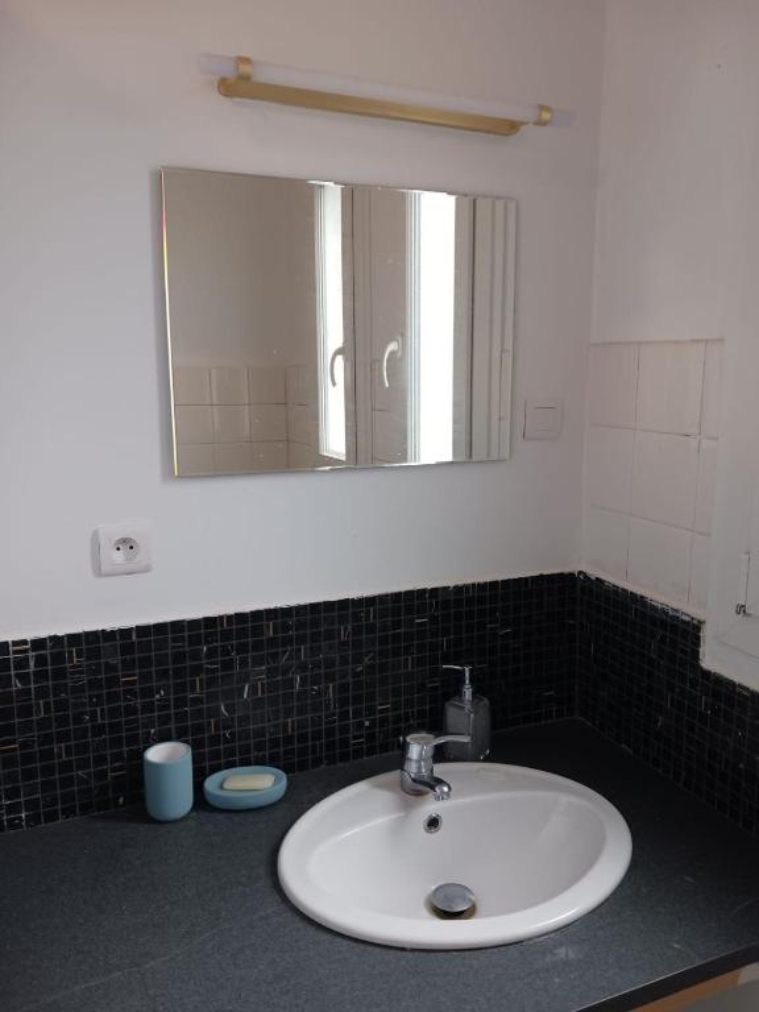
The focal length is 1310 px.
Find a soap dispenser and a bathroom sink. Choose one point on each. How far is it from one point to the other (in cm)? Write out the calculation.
Soap dispenser: pixel (467, 720), depth: about 204.6 cm
Bathroom sink: pixel (463, 845), depth: about 194.7 cm
Difference across the image: about 17.0 cm
Depth difference = 204.6 - 194.7 = 9.9 cm
Distance = sqrt(difference across the image^2 + depth difference^2) = sqrt(17.0^2 + 9.9^2) = 19.7 cm
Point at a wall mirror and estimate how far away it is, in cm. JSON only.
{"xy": [334, 324], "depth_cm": 197.7}
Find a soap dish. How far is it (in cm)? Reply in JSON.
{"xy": [244, 796], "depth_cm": 192.3}
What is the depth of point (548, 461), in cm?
218.2
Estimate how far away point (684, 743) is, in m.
1.98
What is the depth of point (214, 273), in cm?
188.8
